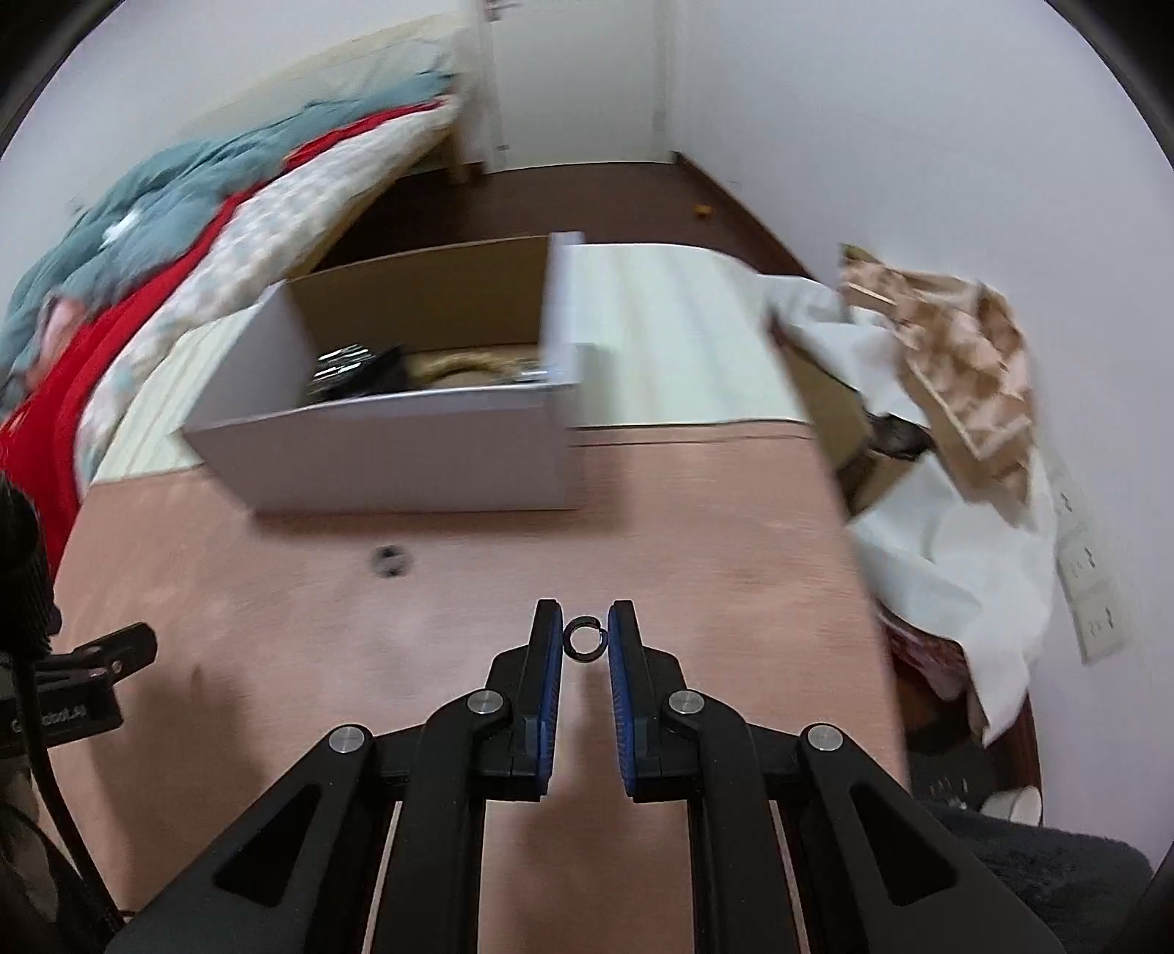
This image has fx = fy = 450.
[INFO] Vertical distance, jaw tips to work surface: 4 cm
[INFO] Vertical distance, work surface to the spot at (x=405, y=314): 3 cm
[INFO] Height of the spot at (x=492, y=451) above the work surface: 4 cm
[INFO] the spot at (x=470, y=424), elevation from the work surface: 6 cm
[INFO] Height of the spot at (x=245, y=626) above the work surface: 0 cm
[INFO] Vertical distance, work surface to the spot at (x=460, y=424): 6 cm
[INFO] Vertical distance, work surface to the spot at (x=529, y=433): 5 cm
